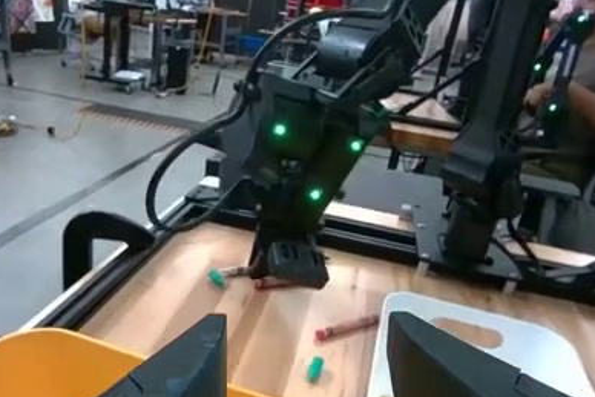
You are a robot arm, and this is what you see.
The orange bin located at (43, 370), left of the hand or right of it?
Left.
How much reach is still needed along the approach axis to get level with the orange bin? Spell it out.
Sixteen centimetres.
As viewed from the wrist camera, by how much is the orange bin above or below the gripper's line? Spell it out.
Down eleven centimetres.
